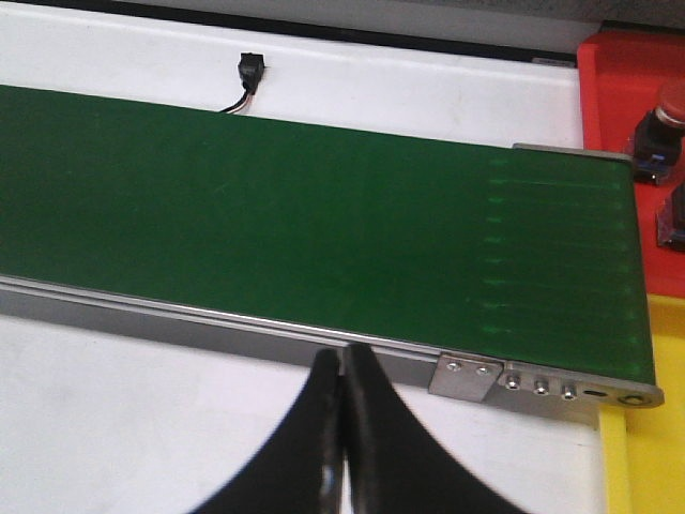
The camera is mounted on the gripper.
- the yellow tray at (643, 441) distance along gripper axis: 15.5 centimetres
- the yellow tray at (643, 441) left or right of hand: right
